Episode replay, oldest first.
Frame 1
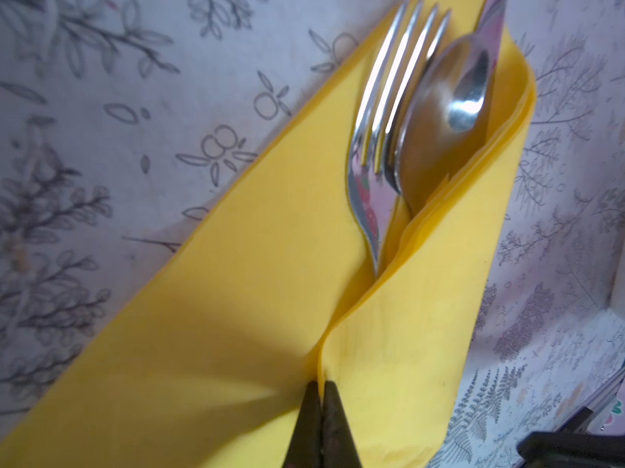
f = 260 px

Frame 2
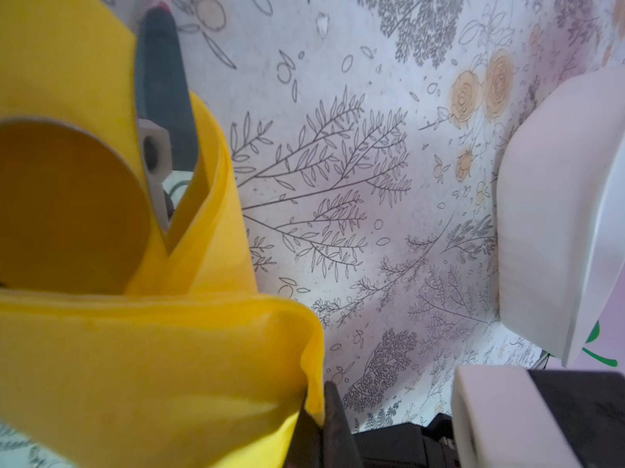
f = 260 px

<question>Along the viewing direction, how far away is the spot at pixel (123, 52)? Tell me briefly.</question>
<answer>That's 7 cm.</answer>
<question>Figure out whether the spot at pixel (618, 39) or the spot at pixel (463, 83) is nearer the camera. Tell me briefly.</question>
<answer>The spot at pixel (463, 83).</answer>
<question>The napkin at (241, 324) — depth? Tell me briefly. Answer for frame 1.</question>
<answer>That's 8 cm.</answer>
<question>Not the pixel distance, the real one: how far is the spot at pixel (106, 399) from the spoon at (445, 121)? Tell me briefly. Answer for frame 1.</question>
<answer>Around 12 cm.</answer>
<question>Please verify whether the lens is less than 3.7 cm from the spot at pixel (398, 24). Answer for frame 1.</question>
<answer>no</answer>
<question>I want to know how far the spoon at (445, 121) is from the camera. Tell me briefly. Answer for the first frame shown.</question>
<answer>Approximately 8 cm.</answer>
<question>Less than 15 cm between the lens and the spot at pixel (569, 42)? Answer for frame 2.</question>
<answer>no</answer>
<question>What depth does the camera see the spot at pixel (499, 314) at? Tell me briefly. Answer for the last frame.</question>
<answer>28 cm, roughly.</answer>
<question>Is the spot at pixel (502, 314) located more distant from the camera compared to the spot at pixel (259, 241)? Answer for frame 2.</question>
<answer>yes</answer>
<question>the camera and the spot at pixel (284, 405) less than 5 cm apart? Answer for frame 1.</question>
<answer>no</answer>
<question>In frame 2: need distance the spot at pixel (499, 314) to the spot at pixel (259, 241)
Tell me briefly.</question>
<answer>About 30 cm, straight-line.</answer>
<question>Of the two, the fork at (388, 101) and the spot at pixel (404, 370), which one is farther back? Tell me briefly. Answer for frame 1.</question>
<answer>The spot at pixel (404, 370), by depth.</answer>
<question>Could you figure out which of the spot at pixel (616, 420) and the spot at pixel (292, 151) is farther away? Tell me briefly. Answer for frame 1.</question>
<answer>It would be the spot at pixel (616, 420).</answer>
